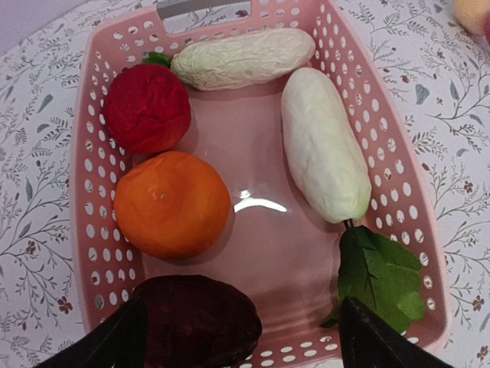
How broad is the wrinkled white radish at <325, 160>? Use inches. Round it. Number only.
2
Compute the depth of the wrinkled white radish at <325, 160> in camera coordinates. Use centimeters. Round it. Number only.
16
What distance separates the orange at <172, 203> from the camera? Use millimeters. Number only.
157
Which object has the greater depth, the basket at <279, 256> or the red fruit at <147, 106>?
basket
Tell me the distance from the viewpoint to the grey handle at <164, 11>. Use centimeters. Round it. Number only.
18
